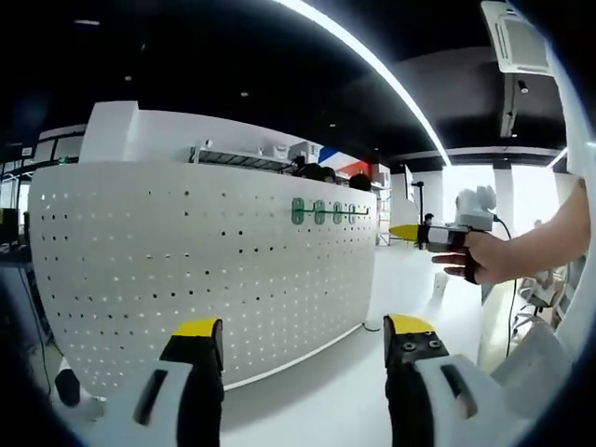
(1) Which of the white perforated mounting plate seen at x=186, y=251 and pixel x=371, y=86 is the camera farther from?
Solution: pixel x=371, y=86
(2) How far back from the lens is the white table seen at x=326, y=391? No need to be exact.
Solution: about 261 millimetres
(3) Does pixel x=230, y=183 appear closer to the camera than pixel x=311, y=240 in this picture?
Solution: yes
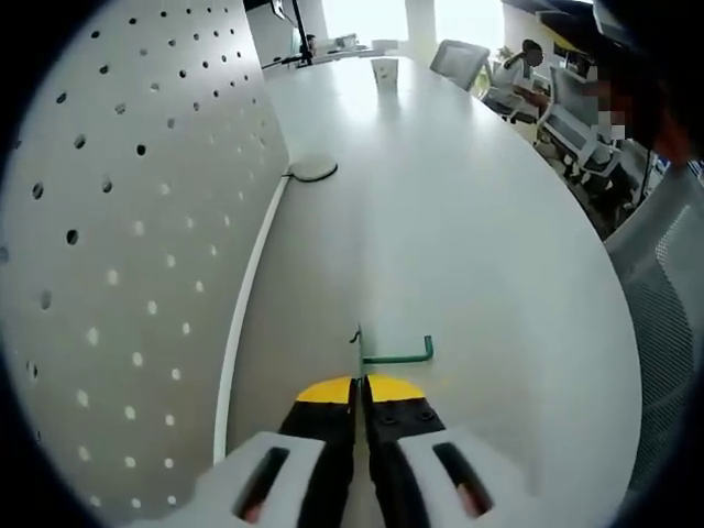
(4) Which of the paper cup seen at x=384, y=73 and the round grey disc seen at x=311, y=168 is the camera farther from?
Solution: the paper cup
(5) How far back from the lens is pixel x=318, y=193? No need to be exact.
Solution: about 218 millimetres
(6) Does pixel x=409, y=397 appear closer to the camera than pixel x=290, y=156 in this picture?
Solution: yes
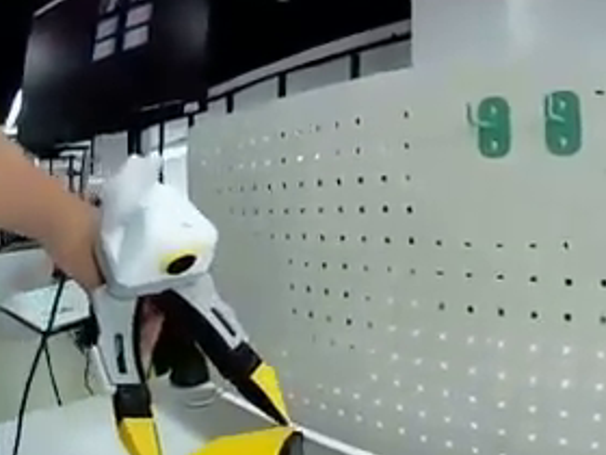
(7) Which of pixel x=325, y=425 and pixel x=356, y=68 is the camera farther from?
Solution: pixel x=356, y=68
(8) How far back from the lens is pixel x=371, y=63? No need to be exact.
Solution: about 3922 millimetres
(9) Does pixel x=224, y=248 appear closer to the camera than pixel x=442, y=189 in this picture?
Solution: no
